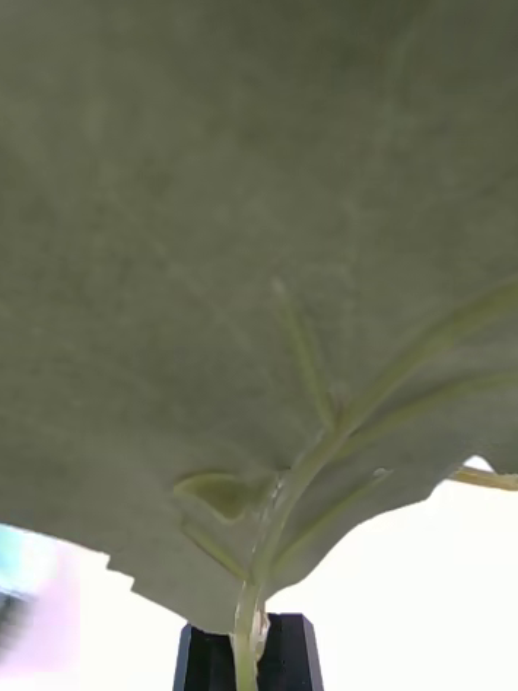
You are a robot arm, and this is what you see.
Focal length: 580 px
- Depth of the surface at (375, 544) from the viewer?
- 25.0 centimeters
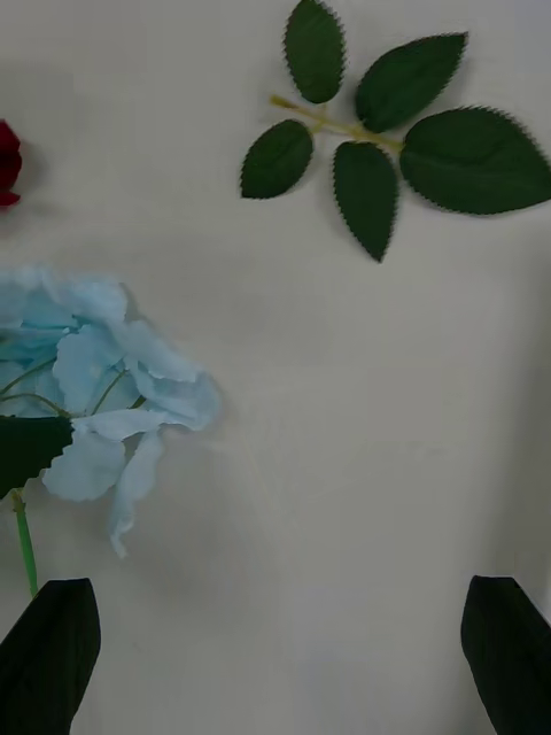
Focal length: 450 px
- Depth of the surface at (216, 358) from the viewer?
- 23.4 centimeters
